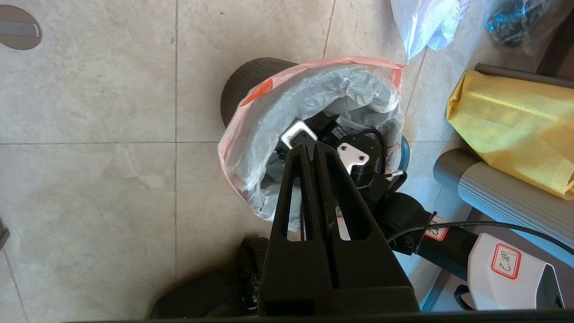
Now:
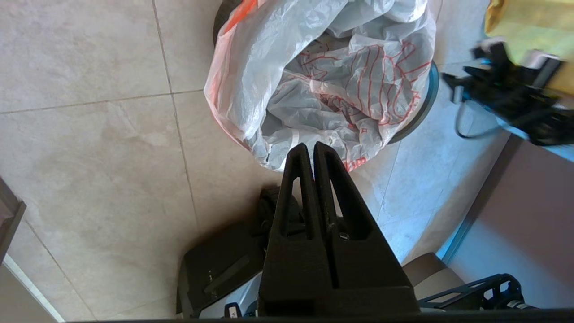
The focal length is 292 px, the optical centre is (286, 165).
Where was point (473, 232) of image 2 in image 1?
[441, 300]
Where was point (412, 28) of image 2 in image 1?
[386, 117]
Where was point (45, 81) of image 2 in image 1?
[65, 120]
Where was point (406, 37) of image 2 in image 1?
[381, 123]
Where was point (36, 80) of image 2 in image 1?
[58, 118]
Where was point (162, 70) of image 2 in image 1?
[172, 121]
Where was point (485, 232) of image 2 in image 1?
[452, 299]
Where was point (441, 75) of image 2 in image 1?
[411, 150]
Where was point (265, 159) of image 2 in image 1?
[259, 209]
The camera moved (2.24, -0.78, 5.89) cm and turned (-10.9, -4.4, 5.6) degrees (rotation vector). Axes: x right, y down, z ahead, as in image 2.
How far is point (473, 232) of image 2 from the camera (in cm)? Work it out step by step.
Same point in image 1: (441, 300)
Lens distortion: small
Corrected for the turn = (441, 300) rotated by (10.9, 4.4, -5.6) degrees = (470, 226)
Shift in y = 226 - 232 = -6 px, too small to triangulate
Depth ≈ 130.5 cm
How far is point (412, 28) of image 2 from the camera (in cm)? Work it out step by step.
Same point in image 1: (386, 117)
Lens distortion: small
Corrected for the turn = (386, 117) rotated by (10.9, 4.4, -5.6) degrees = (410, 43)
Shift in y = 43 - 28 = 15 px
Pixels from centre = 43 - 165 = -122 px
Depth = (focal length * move down - pixels from centre * move ahead) / shift = (292 * (-0.78) - (-122) * 5.89) / 15 = (-227.76 - (-718.58)) / 15 = 490.82 / 15 = 32.7 cm
